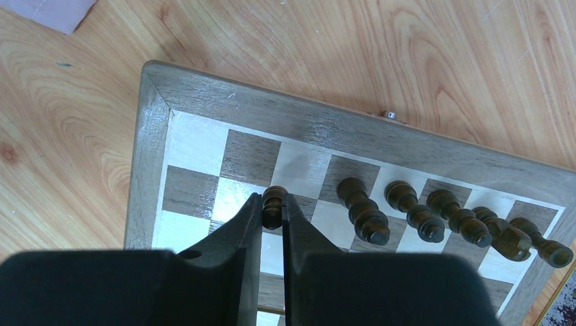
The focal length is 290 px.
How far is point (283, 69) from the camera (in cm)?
18.0
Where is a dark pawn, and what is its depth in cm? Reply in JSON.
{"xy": [401, 197], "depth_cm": 16.5}
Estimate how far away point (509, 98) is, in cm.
18.7
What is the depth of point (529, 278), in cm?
20.2
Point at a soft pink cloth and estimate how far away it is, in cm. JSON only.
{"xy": [58, 13], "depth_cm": 15.9}
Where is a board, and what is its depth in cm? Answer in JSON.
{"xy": [234, 138], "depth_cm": 16.7}
